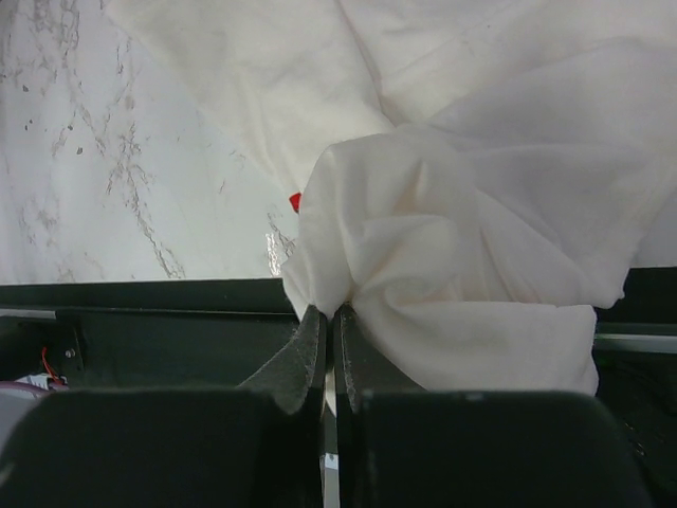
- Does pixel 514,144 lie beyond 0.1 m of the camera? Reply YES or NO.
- YES
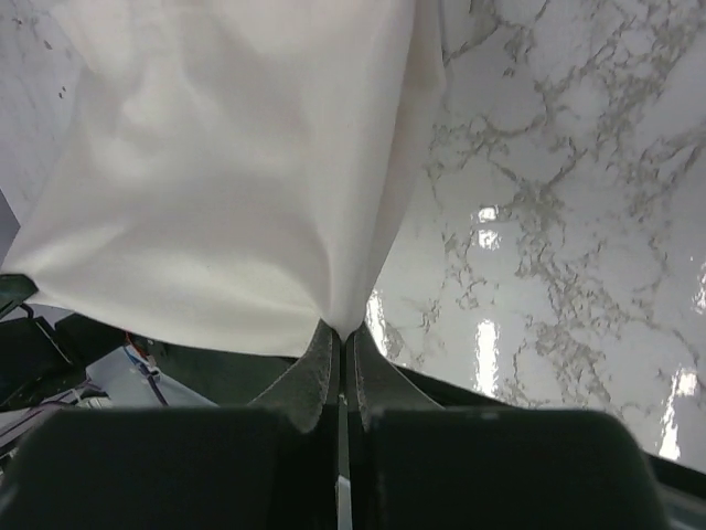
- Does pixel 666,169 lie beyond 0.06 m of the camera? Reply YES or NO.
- YES
